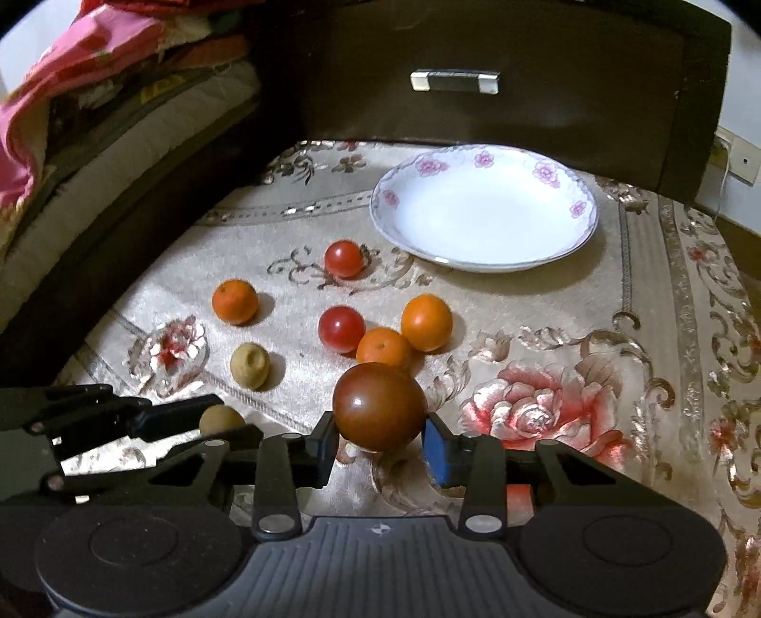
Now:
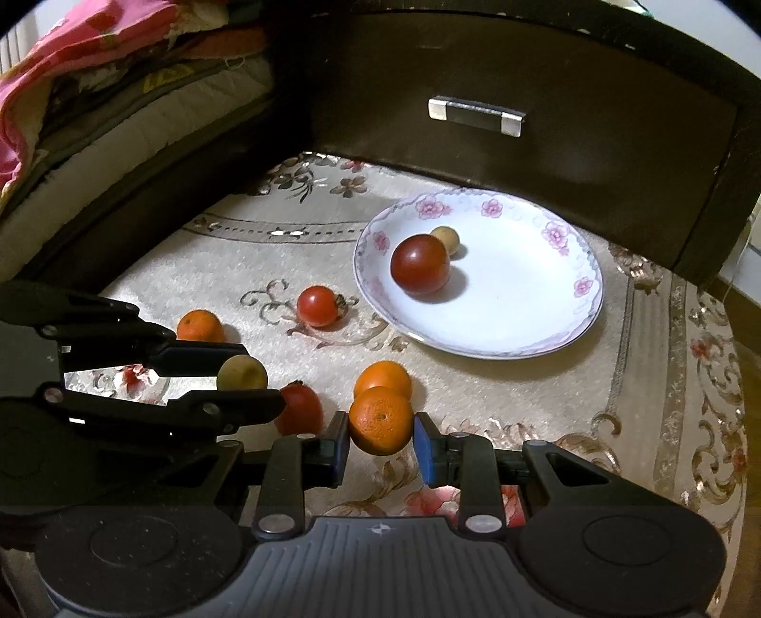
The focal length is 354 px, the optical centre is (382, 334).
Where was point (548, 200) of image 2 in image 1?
[532, 147]
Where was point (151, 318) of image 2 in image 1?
[181, 303]
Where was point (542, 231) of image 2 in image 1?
[533, 171]
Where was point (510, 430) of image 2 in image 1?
[541, 334]
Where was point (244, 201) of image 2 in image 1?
[251, 191]
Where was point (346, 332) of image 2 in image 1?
[374, 278]
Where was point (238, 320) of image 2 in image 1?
[269, 286]
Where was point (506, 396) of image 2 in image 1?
[531, 307]
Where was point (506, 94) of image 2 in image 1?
[479, 58]
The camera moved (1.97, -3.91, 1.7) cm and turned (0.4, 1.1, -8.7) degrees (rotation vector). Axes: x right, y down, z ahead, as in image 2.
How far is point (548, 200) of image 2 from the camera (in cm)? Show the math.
Same point in image 1: (532, 147)
Lens distortion: too large to triangulate
Estimated depth ≈ 29.0 cm
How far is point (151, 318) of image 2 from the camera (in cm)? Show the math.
Same point in image 1: (181, 303)
Lens distortion: too large to triangulate
Estimated depth ≈ 25.4 cm
